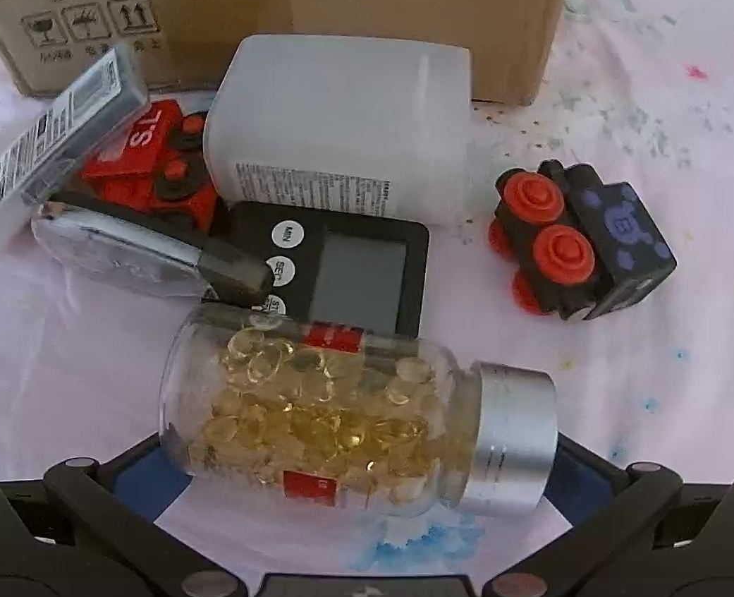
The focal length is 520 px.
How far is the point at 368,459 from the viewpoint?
109mm

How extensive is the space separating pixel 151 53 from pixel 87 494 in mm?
184

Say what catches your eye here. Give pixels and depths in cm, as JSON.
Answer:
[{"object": "black timer", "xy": [348, 272], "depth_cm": 16.6}, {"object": "silver cap", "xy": [513, 440], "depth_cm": 11.3}, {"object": "white container", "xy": [342, 123], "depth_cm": 15.3}, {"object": "red toy vehicle", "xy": [158, 166], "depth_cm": 16.2}]

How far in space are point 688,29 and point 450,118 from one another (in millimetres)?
236

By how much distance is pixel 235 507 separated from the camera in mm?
140

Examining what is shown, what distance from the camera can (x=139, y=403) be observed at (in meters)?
0.153

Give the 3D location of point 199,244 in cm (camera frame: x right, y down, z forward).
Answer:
(-4.7, -1.5, 14.4)

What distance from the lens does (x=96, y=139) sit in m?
0.158

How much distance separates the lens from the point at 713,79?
23.3 centimetres

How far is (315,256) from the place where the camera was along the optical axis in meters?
0.168

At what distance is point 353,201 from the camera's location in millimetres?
168

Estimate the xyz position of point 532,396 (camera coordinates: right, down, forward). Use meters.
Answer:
(0.039, 0.023, 0.117)

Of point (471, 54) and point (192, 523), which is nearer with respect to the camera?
point (192, 523)

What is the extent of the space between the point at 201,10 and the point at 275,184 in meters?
0.080

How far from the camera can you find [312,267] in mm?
166

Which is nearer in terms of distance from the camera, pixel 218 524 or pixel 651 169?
pixel 218 524

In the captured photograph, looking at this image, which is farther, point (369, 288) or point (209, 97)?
point (209, 97)

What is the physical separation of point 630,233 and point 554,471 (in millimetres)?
81
